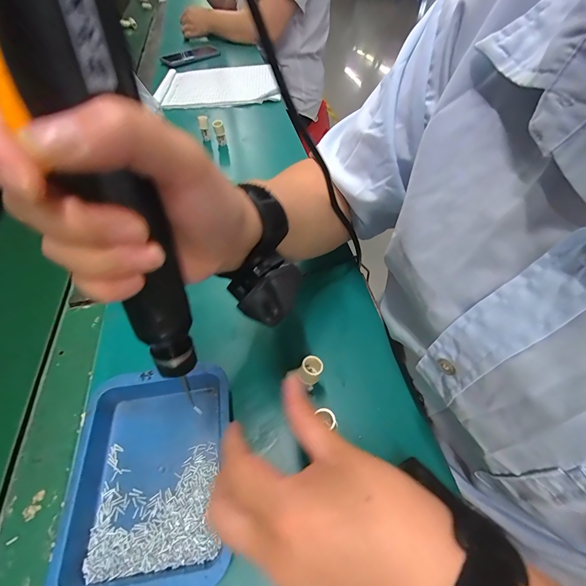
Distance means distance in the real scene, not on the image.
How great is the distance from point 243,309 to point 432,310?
0.414 feet

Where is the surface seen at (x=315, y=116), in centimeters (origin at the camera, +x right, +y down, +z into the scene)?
(8.8, -70.1, 122.2)

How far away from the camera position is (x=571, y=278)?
148mm

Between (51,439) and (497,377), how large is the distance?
0.349 meters

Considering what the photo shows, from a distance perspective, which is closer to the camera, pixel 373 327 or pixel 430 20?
pixel 430 20

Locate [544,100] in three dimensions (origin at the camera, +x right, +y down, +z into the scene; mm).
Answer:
(115, -88, 141)

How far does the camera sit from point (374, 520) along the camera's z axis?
0.146 meters

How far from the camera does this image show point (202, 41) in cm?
99.0

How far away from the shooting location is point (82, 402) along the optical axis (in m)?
0.292

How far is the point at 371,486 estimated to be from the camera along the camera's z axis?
157 mm

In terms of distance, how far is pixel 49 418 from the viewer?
0.283 meters

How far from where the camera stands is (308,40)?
3.383 ft

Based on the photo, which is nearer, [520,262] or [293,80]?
[520,262]

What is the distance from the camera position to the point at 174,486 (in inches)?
9.67

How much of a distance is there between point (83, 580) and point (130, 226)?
10.03 inches

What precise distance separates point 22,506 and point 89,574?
83 mm

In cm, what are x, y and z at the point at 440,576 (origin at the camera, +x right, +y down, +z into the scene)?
(6.7, 12.9, 13.9)

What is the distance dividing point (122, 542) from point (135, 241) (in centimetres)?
23.3

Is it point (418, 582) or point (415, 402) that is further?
point (415, 402)

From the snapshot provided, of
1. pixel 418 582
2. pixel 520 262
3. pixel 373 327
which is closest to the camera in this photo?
pixel 418 582

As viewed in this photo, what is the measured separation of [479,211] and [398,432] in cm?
20.2

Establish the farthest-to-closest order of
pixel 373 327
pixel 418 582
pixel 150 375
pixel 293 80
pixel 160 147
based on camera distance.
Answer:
pixel 293 80
pixel 373 327
pixel 150 375
pixel 418 582
pixel 160 147

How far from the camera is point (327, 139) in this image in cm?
32.2
